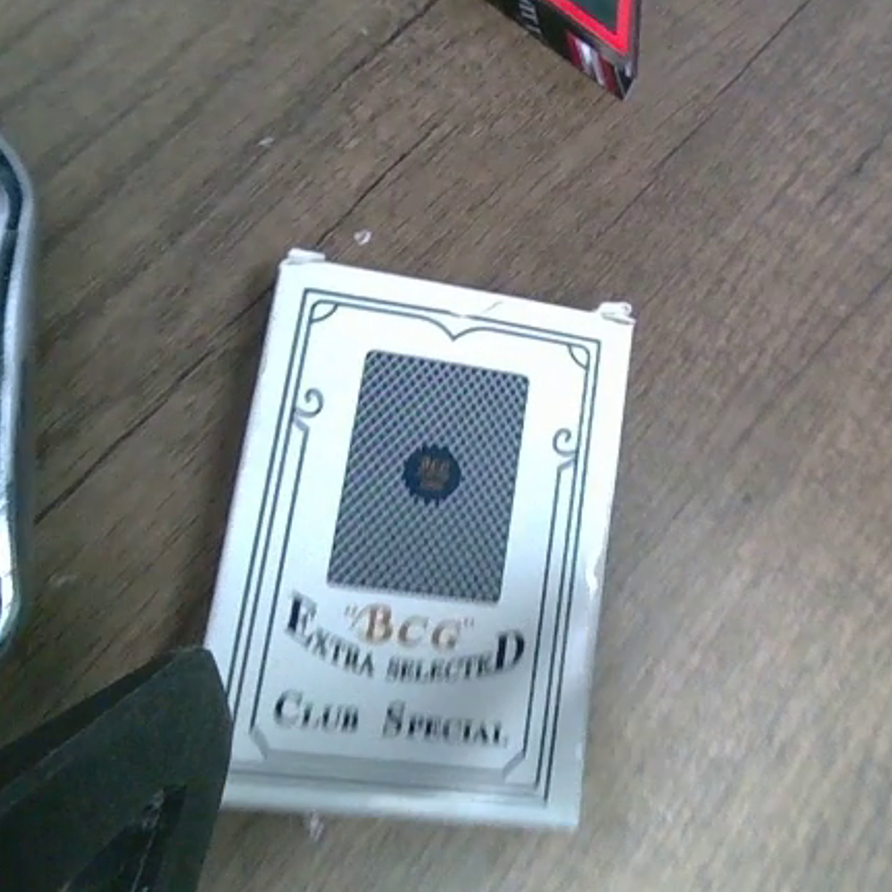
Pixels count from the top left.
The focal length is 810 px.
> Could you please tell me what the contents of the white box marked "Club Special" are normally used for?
Playing card games
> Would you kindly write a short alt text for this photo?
A white box of BCG Club Special playing cards lies on a brown wood-grain surface, with other objects partly visible at the edges.
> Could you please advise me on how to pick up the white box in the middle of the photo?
Grip it gently by its two long sides so that the thin cardboard isn't crushed.
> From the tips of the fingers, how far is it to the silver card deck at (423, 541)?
2.0 inches
